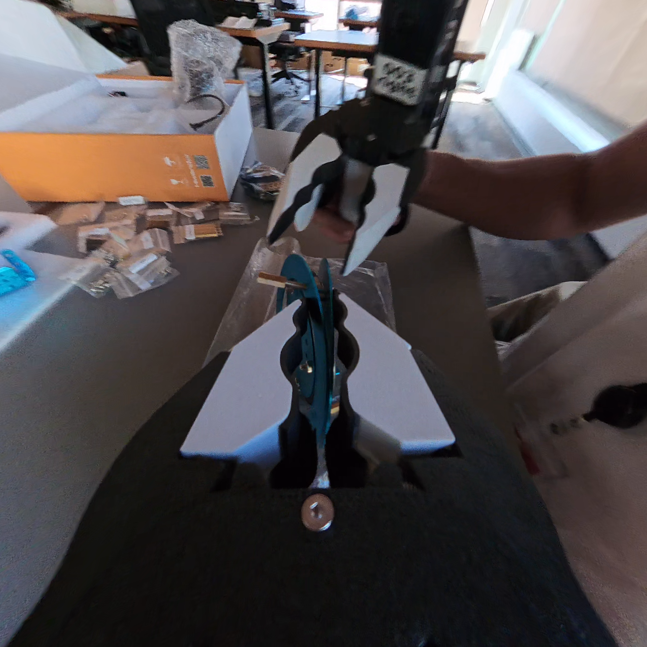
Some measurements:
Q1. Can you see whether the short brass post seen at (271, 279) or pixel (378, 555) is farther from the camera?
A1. the short brass post seen at (271, 279)

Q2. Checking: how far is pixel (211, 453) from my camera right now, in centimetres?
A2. about 6.3 cm

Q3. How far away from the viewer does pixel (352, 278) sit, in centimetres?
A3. about 31.7 cm

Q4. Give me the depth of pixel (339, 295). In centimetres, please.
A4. about 12.7 cm

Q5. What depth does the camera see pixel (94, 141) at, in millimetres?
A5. about 333 mm

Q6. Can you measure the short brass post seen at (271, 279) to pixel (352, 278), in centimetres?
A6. about 18.5 cm

